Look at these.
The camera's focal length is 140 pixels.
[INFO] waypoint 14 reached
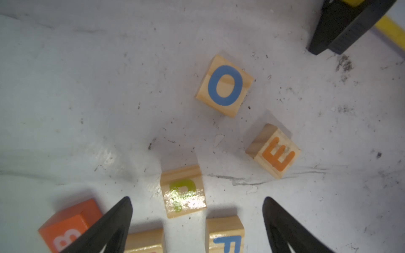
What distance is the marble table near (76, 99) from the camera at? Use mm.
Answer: The z-distance from the camera to the marble table near (76, 99) is 95 mm.
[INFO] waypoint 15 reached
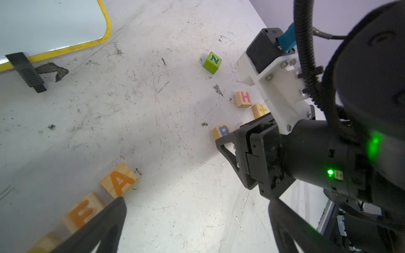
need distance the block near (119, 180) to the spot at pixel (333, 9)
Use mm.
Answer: From the block near (119, 180) to the spot at pixel (333, 9) it is 663 mm.
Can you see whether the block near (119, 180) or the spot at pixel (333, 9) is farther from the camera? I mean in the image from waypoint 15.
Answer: Between the spot at pixel (333, 9) and the block near (119, 180), the one that lies farther from the camera is the spot at pixel (333, 9).
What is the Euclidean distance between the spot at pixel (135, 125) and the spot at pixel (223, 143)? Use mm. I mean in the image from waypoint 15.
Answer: The direct distance between the spot at pixel (135, 125) and the spot at pixel (223, 143) works out to 129 mm.
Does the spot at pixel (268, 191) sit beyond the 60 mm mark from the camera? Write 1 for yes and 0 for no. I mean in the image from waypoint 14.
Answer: 1
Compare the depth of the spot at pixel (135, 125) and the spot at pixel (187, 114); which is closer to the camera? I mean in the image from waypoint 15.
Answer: When the spot at pixel (135, 125) and the spot at pixel (187, 114) are compared by distance to the camera, the closer is the spot at pixel (135, 125).
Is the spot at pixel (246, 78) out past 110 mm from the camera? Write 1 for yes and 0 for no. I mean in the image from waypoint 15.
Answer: 1
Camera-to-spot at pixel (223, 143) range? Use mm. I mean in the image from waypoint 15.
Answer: The scene depth at the spot at pixel (223, 143) is 203 mm.
